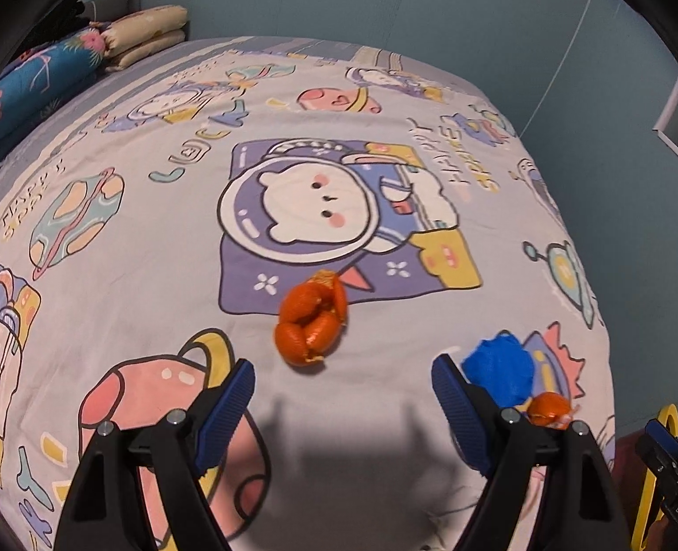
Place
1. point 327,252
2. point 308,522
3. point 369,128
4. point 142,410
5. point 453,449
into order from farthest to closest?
point 369,128 → point 327,252 → point 453,449 → point 142,410 → point 308,522

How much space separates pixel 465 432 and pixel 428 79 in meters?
0.948

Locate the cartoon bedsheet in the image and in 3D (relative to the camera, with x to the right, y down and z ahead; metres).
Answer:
[166,264], at (-0.151, -0.012, 0.204)

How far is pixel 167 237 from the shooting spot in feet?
0.720

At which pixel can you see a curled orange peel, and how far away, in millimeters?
[310, 321], 171 millimeters

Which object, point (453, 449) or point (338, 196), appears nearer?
point (453, 449)

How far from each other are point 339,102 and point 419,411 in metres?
0.492

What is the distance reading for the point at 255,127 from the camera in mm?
343

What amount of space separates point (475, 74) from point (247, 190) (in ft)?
4.631

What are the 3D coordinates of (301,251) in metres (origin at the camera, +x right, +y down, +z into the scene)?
(-0.032, -0.021, 0.234)

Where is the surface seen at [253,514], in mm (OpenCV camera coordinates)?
(-54, 146, 113)

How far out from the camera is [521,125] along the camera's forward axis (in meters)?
1.088

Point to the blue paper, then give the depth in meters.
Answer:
(499, 370), 0.173 meters

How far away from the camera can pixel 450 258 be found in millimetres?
258

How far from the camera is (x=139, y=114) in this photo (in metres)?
0.357

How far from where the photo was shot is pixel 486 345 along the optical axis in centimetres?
19.3

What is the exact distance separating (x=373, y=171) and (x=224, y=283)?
21.8 cm

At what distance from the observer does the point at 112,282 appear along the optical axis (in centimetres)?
18.3

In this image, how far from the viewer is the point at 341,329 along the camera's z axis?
199 mm

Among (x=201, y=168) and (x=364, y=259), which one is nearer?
(x=364, y=259)
